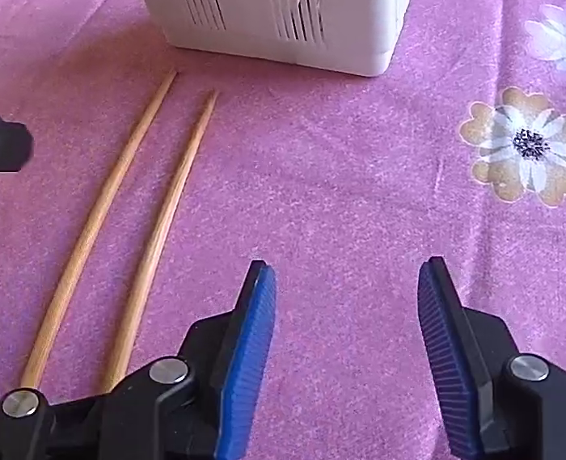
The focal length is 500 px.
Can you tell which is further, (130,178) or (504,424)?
(130,178)

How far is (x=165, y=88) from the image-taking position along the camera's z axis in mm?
256

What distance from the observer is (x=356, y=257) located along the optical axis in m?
0.195

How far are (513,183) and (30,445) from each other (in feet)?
0.645

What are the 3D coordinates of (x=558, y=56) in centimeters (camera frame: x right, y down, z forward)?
(14.6, -8.9, 22.4)

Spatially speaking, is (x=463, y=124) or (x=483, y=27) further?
(x=483, y=27)

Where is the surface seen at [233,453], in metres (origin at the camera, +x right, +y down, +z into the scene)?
(-0.009, 0.036, 0.074)

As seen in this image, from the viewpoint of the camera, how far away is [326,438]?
0.166 meters

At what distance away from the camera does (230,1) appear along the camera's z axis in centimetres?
21.8

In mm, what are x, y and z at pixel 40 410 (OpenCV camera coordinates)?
(-41, 31, 72)

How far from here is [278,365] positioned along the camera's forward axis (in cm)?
18.1

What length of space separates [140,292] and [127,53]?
0.156 metres

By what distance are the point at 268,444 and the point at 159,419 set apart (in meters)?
0.108

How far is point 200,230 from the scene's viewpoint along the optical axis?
213 mm

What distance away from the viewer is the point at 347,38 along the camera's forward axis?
0.704ft

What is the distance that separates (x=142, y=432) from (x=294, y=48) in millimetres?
204

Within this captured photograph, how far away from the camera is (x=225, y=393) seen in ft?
0.263

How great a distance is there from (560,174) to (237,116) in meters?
0.155

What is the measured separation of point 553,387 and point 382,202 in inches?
5.53

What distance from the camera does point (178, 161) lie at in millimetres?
232

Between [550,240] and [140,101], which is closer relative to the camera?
[550,240]

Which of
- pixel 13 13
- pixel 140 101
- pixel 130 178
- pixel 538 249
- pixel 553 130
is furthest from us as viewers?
pixel 13 13

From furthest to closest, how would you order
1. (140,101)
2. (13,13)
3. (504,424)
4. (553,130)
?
1. (13,13)
2. (140,101)
3. (553,130)
4. (504,424)
